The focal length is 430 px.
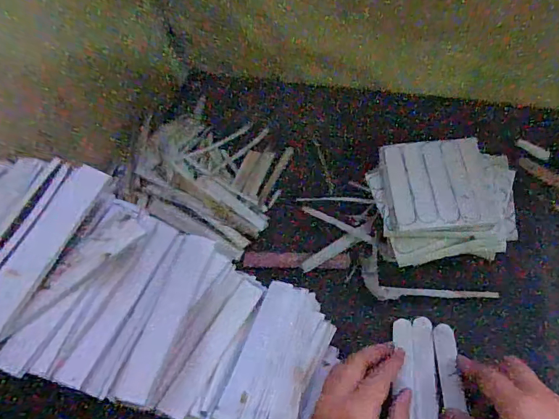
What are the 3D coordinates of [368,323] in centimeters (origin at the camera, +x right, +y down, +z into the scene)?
(7.8, 9.9, 36.1)

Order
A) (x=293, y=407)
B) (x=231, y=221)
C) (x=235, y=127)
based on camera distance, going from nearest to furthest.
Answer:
(x=293, y=407) → (x=231, y=221) → (x=235, y=127)

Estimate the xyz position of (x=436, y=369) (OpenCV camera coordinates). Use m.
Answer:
(0.128, 0.130, 0.330)

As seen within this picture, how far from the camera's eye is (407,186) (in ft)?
1.238

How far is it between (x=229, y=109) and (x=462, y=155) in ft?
0.893

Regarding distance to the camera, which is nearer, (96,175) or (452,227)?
(96,175)

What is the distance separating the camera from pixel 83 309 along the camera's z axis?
0.276 meters

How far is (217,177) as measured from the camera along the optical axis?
47.8 centimetres

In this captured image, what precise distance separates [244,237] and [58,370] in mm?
199

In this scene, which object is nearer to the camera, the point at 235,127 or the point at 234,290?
the point at 234,290

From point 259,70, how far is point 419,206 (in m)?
0.262

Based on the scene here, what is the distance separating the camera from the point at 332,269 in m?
0.396

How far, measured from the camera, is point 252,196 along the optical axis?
0.462 meters

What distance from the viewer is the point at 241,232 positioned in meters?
0.434

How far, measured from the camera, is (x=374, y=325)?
14.14 inches

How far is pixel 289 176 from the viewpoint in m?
0.475

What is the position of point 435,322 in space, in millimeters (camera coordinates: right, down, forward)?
(135, 98, 352)

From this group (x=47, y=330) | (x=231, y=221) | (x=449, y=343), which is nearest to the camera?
(x=47, y=330)

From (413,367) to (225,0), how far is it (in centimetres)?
41.8

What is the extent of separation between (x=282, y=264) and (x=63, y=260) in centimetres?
18.4

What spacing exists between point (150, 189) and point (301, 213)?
156 millimetres

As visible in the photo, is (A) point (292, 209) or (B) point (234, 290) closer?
(B) point (234, 290)

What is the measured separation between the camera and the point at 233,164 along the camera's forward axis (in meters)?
0.492
